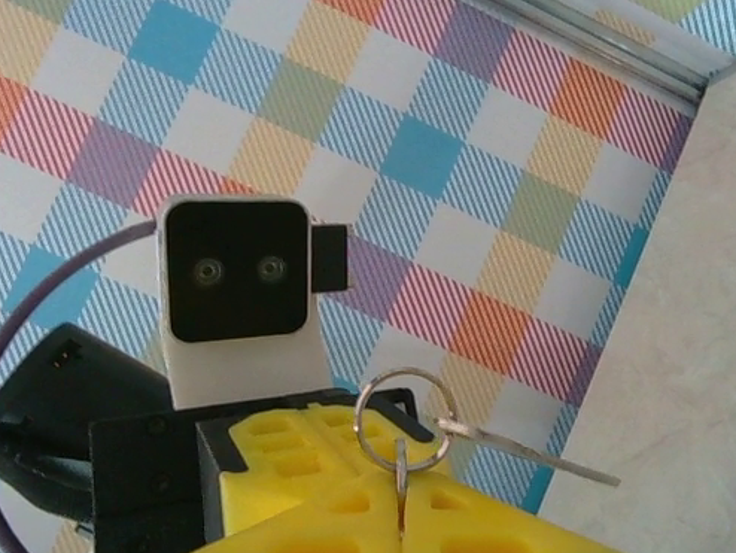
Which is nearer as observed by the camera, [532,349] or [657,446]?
[657,446]

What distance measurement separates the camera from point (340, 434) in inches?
5.47

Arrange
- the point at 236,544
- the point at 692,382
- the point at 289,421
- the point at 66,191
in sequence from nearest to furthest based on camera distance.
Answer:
the point at 236,544 → the point at 289,421 → the point at 692,382 → the point at 66,191

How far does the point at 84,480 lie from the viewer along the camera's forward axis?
8.77 inches

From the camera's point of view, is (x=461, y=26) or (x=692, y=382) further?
(x=461, y=26)

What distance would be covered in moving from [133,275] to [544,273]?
53.2 cm

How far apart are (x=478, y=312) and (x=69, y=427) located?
604 millimetres

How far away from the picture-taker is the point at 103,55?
0.754 meters

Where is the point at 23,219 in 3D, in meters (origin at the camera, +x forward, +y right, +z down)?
(0.737, -0.426, -0.070)

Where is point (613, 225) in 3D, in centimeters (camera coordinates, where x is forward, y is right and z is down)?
(78.8, 33.6, -6.9)

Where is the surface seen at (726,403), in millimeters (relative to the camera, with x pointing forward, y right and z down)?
(462, 292, 103)

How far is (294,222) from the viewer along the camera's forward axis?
174 millimetres

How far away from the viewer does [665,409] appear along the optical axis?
53.4 centimetres

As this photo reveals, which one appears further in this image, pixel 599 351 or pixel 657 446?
pixel 599 351

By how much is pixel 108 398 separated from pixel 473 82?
0.680 meters

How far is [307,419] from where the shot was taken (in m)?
0.150

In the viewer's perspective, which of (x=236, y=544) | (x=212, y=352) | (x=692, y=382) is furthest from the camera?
(x=692, y=382)

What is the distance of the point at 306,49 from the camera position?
30.28 inches

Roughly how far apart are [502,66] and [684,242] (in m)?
0.337

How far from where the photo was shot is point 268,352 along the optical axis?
18.6cm

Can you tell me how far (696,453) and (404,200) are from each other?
445 mm

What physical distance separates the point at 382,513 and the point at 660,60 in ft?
2.835

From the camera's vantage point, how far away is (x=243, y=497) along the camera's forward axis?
4.41 inches
